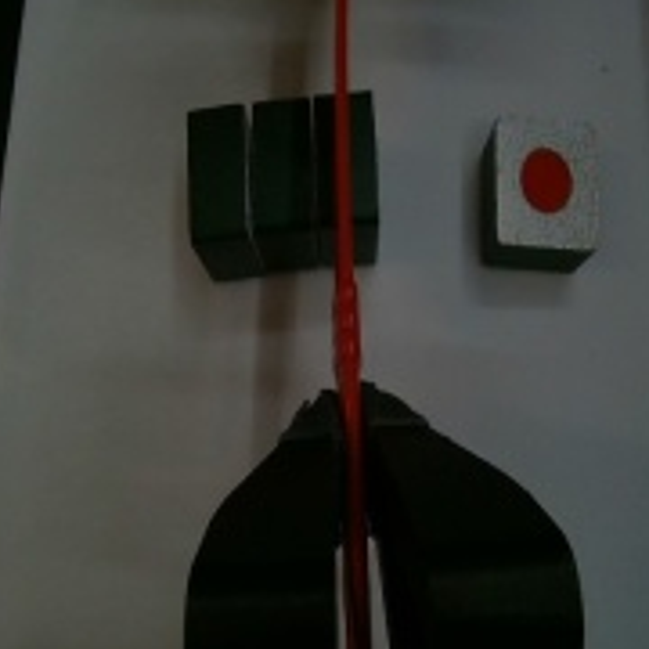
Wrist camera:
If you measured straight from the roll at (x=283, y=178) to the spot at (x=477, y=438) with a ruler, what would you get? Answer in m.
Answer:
0.101
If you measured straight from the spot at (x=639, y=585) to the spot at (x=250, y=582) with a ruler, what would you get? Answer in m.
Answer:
0.182
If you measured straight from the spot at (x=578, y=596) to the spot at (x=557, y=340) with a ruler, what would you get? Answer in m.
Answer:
0.158
